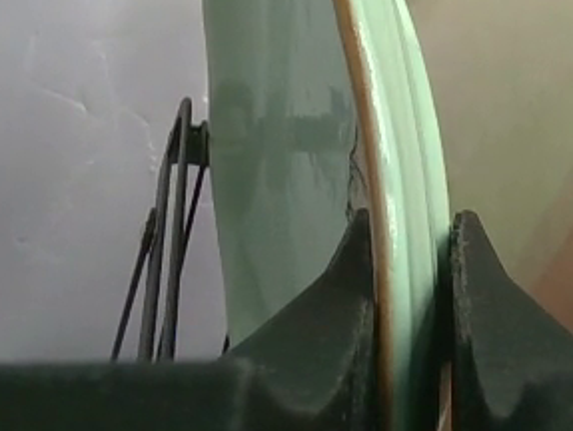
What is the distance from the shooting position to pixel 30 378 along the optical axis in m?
0.038

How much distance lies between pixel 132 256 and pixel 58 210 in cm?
5.2

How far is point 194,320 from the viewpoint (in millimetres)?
486

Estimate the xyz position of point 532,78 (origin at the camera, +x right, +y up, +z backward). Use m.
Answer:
(0.059, 0.033, -0.181)

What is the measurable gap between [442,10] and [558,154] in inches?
3.65

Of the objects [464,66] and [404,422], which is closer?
[404,422]

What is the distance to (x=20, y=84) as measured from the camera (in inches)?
13.83

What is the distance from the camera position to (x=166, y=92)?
1.241 feet

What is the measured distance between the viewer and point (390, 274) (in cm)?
10.7

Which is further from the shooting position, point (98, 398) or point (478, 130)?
point (478, 130)

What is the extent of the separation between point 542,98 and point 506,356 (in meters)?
0.111

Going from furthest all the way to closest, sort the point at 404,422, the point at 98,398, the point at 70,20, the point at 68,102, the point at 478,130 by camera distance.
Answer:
the point at 68,102 → the point at 70,20 → the point at 478,130 → the point at 404,422 → the point at 98,398

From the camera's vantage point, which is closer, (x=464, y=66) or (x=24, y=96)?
(x=464, y=66)

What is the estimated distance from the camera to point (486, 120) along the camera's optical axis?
0.671 ft

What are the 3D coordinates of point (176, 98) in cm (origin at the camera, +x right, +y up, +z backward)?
(-5.1, 5.6, -38.2)

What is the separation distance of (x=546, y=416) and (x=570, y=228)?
0.431ft

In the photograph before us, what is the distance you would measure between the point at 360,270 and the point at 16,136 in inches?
11.42

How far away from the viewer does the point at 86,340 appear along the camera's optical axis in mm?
467

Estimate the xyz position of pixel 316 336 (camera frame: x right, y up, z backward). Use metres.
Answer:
(0.004, -0.013, -0.089)

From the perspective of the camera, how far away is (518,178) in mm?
184

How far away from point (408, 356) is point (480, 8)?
136 mm

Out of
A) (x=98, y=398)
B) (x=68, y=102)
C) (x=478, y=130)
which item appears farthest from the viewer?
(x=68, y=102)

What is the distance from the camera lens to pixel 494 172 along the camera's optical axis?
19.6cm
